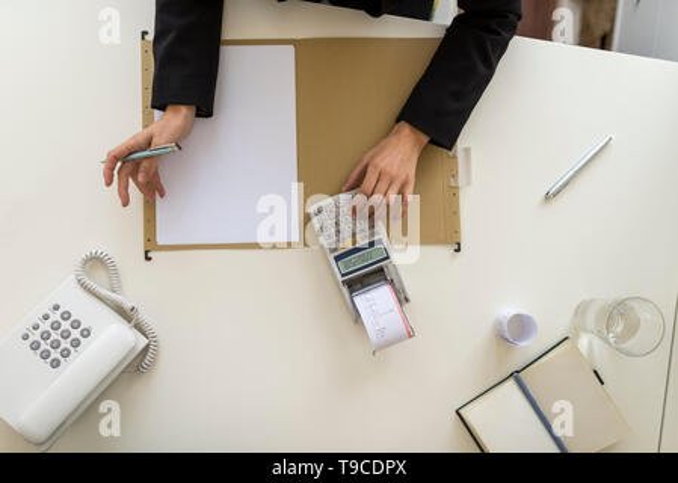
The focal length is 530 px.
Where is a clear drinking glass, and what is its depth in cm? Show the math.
Location: (622, 323)
Opposite edges: (574, 313), (663, 334)
Size in the image = √((663 - 574)² + (334 - 313)²) = 91 px
Real size ≈ 13.4 cm
Depth = focal length × real size / size in the image = 530 × 13.4 / 91 = 78.0 cm
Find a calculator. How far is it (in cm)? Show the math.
Location: (355, 249)
Opposite edges: (323, 199), (400, 304)
Size in the image = √((400 - 323)² + (304 - 199)²) = 130 px
Real size ≈ 18.0 cm
Depth = focal length × real size / size in the image = 530 × 18.0 / 130 = 73.4 cm
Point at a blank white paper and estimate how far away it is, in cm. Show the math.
Location: (237, 156)
Opposite edges: (204, 243), (277, 46)
Size in the image = √((277 - 204)² + (243 - 46)²) = 210 px
Real size ≈ 30.3 cm
Depth = focal length × real size / size in the image = 530 × 30.3 / 210 = 76.5 cm
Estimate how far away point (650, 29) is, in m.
0.924
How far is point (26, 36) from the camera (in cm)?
74.9
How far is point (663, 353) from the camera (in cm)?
79.1
